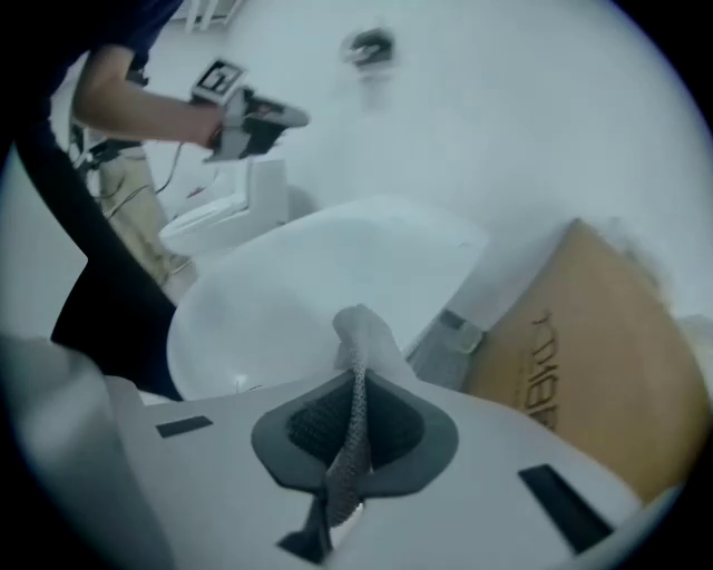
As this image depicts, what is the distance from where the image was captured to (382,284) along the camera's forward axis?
0.270m

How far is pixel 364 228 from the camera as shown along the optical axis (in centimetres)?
39.3

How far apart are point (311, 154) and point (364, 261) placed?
984mm

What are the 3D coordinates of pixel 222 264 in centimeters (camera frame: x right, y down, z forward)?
(-28.4, -4.1, 29.5)

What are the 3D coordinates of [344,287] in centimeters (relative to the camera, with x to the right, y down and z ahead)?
(-2.2, 0.6, 26.5)

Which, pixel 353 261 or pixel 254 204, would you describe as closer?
pixel 353 261

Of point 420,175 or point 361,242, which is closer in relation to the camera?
point 361,242

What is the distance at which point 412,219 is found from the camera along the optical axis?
1.431 feet

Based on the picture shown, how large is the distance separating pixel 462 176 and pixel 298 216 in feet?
3.987

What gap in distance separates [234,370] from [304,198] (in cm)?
123.2

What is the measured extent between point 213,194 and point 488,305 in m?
2.316

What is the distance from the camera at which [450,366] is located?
0.727 m

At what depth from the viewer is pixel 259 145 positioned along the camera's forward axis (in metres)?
0.230

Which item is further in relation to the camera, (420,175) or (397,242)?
(420,175)

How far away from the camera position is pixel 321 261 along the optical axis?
30.8 centimetres

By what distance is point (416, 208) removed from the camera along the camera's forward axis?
50.0 cm

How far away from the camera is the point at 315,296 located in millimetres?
252
